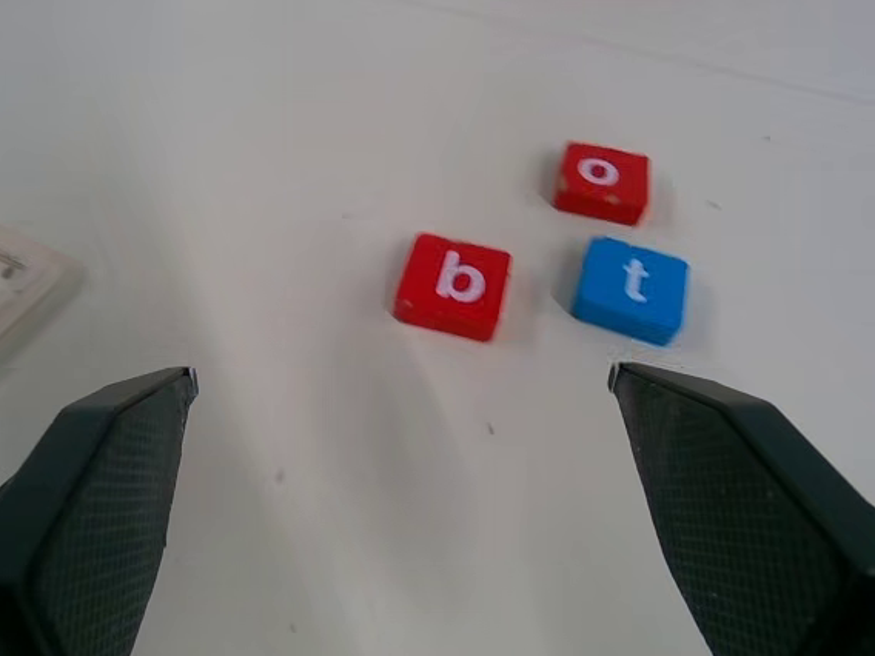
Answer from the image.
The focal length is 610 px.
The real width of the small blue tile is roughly three centimetres.
